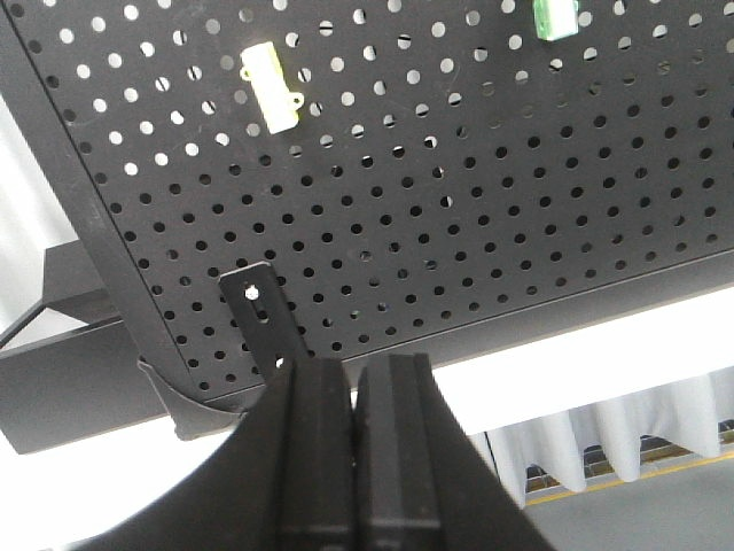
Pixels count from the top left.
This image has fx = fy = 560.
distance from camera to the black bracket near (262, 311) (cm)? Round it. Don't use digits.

thirty centimetres

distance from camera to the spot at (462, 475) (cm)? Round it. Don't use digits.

seven centimetres

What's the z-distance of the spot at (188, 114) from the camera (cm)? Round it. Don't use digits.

twenty-six centimetres

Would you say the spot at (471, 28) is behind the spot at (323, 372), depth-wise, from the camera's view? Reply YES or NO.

YES

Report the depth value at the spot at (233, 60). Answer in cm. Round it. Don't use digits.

twenty-five centimetres

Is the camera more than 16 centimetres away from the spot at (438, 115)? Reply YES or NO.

YES

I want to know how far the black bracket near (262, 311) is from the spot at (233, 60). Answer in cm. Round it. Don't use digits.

thirteen centimetres

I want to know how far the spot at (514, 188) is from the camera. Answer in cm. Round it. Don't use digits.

twenty-eight centimetres

